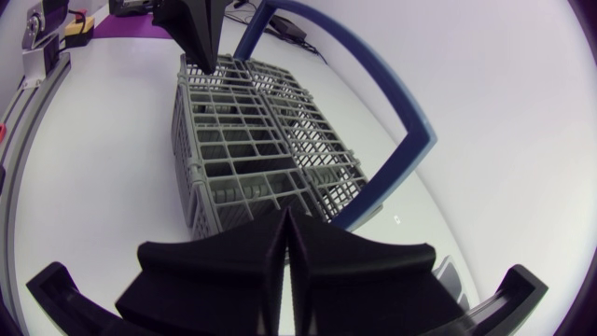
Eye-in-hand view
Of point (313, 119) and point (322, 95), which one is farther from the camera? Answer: point (322, 95)
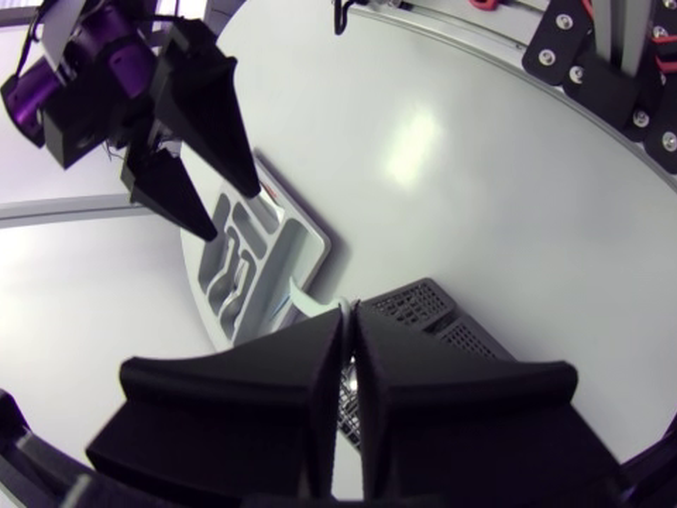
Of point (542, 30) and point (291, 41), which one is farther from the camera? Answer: point (291, 41)
